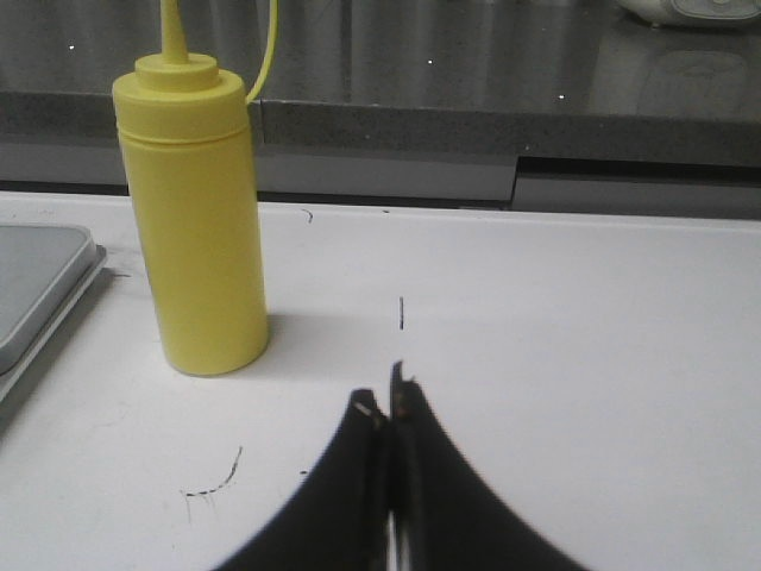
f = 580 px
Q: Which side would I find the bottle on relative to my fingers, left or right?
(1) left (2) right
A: (1) left
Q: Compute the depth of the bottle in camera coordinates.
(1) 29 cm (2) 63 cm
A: (1) 29 cm
